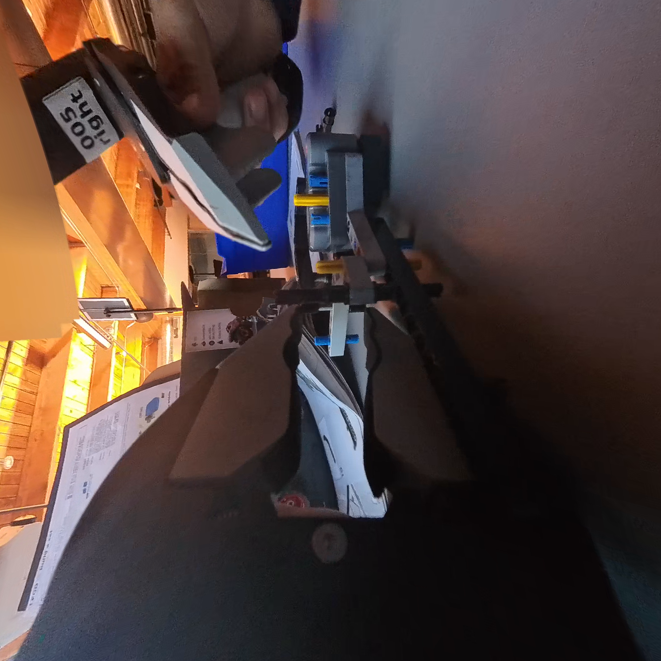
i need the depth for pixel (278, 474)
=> About 7.1 cm.
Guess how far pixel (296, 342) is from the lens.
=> About 11.5 cm.
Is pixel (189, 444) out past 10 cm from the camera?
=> Nope.
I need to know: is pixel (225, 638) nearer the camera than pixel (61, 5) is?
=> Yep.
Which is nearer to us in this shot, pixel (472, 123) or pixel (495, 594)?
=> Pixel (495, 594).
